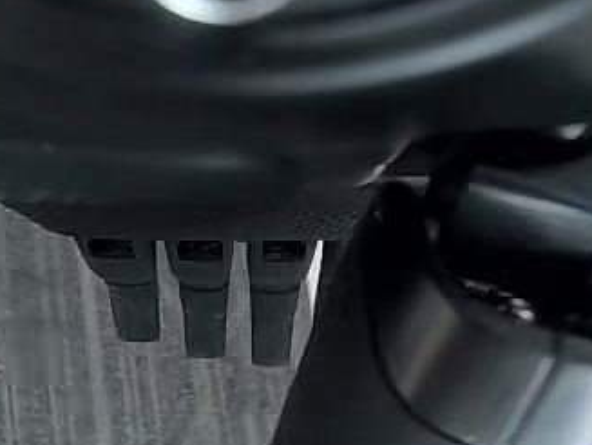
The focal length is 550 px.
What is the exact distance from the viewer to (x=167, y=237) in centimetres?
9.6

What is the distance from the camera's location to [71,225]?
3.50 inches

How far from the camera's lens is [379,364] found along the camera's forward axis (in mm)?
61

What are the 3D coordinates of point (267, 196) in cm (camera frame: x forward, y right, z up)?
(6.8, -0.4, 0.3)

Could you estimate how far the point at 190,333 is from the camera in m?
0.16

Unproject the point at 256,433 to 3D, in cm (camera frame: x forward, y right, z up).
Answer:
(59.2, -4.5, -23.9)

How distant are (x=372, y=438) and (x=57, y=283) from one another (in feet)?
1.77

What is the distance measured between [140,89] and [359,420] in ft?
0.14

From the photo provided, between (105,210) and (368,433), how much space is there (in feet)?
0.17

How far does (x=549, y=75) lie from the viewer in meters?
0.05

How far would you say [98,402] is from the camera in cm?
52.3

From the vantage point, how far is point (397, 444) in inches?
2.39

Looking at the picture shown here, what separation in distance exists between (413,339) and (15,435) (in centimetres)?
54.1

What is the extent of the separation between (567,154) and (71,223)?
7.0 cm

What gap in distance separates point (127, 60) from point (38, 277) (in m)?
0.54

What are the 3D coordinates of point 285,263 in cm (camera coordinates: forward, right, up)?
(11.6, -0.2, -0.9)

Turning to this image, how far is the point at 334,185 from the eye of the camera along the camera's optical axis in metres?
0.07

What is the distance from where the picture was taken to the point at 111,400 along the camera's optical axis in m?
0.53
